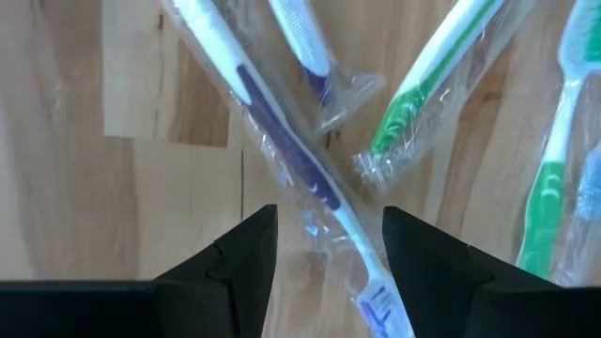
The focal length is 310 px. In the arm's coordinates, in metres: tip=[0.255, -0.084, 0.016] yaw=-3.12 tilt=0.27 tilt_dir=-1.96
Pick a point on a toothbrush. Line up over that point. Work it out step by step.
Toothbrush: at (380, 305)
Spot straight below the gripper: (327, 220)
Gap right in the picture: about 0.023 m
Gap up in the picture: about -0.038 m
Picture right, in the arm's axes = (cos(yaw), sin(yaw)) = (cos(-3.12), sin(-3.12)) = (-1.000, -0.022)
Picture up, in the arm's axes = (-sin(yaw), cos(yaw)) = (0.022, -1.000)
Move = gap right * picture right + gap up * picture up = 0.023 * (-1.000, -0.022) + (-0.038) * (0.022, -1.000) = (-0.024, 0.037) m
New position = tip + move = (0.255, -0.084) + (-0.024, 0.037) = (0.231, -0.047) m
Length of the move = sqrt((-0.024)^2 + 0.037^2) = 0.044 m
Lined up before the move (within 0.02 m)? 0.044 >= 0.02, so no
